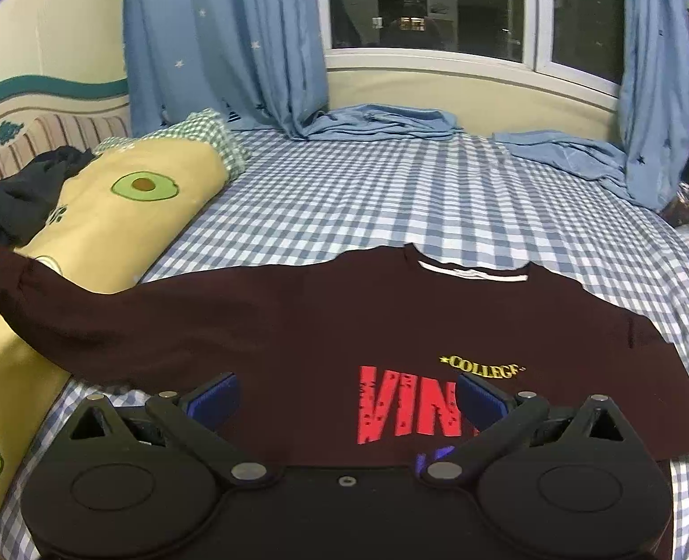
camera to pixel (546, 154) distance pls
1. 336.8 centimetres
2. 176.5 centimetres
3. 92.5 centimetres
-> 3.
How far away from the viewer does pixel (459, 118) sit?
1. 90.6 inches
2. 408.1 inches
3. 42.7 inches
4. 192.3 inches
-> 3.
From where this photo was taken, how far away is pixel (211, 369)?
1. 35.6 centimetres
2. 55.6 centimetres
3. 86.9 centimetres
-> 1.
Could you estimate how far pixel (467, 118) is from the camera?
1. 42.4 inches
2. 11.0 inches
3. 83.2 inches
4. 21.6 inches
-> 1.
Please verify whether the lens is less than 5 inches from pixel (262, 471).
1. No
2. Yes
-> 2.
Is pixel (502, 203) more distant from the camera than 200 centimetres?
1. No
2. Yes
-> 1.
